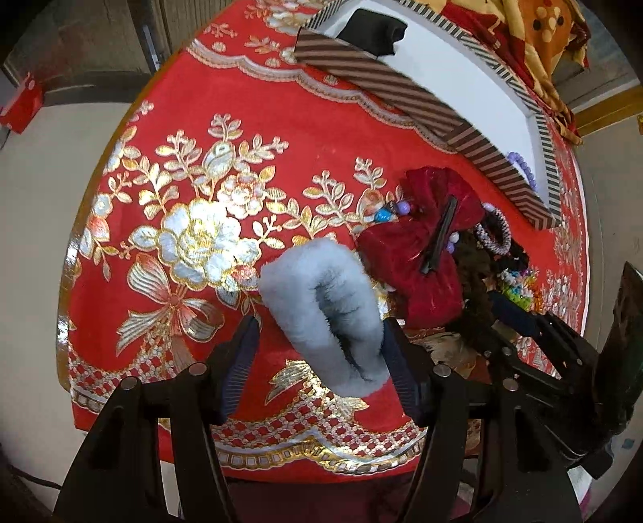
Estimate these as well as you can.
Camera-to-point (411, 256) range?

~5 inches

Which one is deeper in the image, point (497, 106) or point (419, 271)?

Point (497, 106)

How far apart, point to point, are point (411, 256) and point (148, 322)?

~6 inches

Give an estimate of the distance between point (252, 90) and point (497, 106).

~12 inches

What's the distance from my viewpoint to point (169, 126)?

~5 inches

Identify whichever of point (148, 322) and point (252, 90) lies farther from the camera.

Point (252, 90)

Say the depth of point (122, 263).

~5 inches

